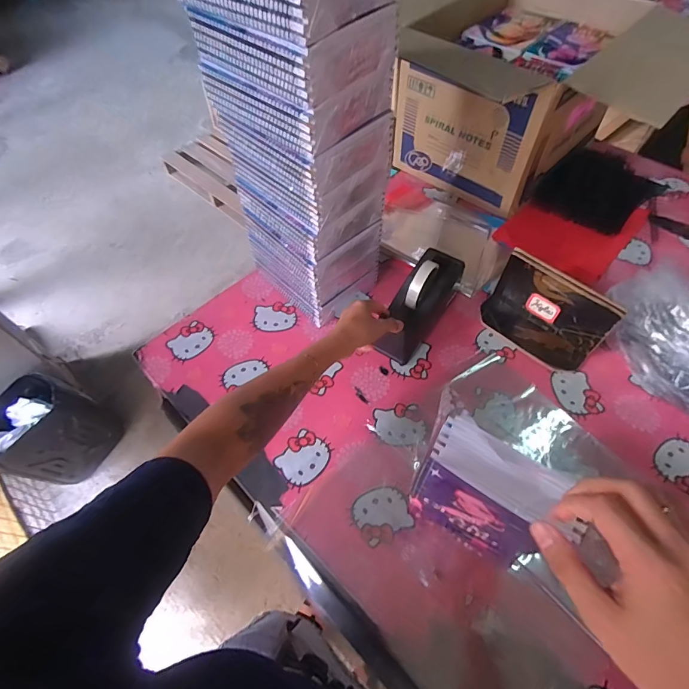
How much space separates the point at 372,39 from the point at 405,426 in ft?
1.71

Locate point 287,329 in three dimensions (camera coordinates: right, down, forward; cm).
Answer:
(-10.9, -2.9, 76.9)

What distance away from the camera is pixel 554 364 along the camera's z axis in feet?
2.30

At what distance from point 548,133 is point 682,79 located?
206 millimetres

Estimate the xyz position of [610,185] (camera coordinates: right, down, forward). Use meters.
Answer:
(0.587, -0.352, 0.884)

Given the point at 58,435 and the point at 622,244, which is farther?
the point at 58,435

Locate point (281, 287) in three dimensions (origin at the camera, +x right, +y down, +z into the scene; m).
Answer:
(-0.127, -0.114, 0.807)

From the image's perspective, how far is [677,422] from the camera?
2.112 ft

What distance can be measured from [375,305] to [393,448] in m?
0.23

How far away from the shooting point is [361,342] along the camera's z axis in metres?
0.57

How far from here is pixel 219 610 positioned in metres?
1.28

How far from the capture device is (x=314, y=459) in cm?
62.5

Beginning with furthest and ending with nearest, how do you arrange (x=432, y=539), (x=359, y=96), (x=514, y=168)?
(x=514, y=168), (x=432, y=539), (x=359, y=96)

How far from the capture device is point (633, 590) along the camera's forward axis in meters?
0.24

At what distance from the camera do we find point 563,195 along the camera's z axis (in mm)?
908

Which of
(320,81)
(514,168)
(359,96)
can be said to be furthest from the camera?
(514,168)

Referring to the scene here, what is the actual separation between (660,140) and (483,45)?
1.58m

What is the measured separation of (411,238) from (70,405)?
4.001 ft

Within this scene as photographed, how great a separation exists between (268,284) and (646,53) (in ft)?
2.42

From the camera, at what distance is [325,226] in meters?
0.58

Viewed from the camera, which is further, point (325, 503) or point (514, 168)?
point (514, 168)

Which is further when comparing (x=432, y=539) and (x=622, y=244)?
(x=622, y=244)

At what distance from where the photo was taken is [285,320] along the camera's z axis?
782 millimetres
